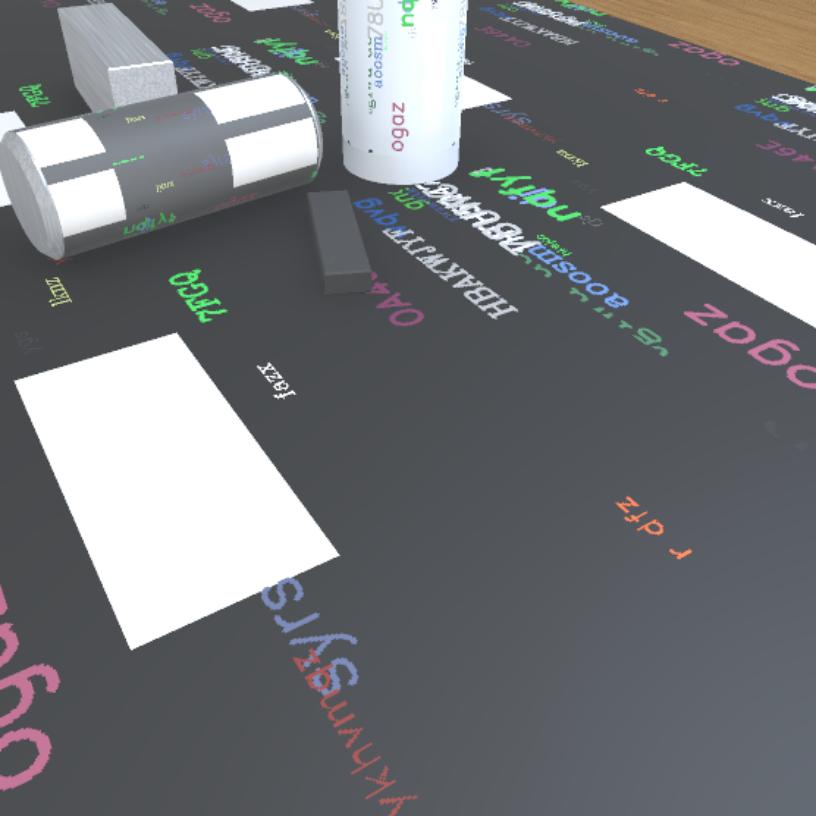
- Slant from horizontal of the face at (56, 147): 30°
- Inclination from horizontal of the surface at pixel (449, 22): 90°
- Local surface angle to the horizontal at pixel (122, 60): 1°
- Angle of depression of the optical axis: 39°
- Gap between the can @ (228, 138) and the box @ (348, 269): 1 centimetre
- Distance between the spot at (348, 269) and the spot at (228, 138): 9 centimetres
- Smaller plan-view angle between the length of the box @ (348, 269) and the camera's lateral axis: 79°
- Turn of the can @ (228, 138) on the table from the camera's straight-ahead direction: 50°
